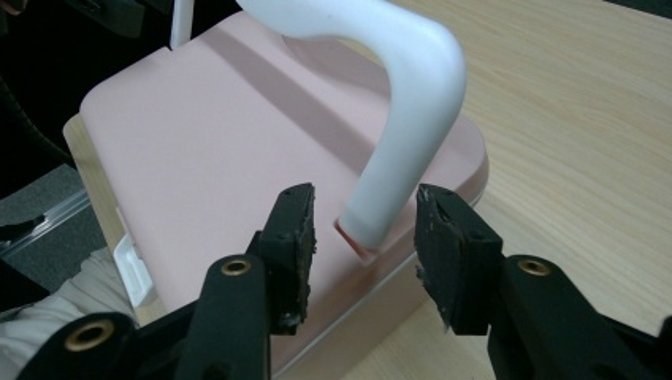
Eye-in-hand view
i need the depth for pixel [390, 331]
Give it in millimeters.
~243 millimeters
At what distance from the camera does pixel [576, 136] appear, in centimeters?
~30.8 centimeters
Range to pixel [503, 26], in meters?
~0.406 meters
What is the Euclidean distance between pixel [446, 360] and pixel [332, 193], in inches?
~6.2 inches
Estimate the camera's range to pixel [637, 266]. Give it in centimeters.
~24.2 centimeters
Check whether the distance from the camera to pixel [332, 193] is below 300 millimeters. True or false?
true
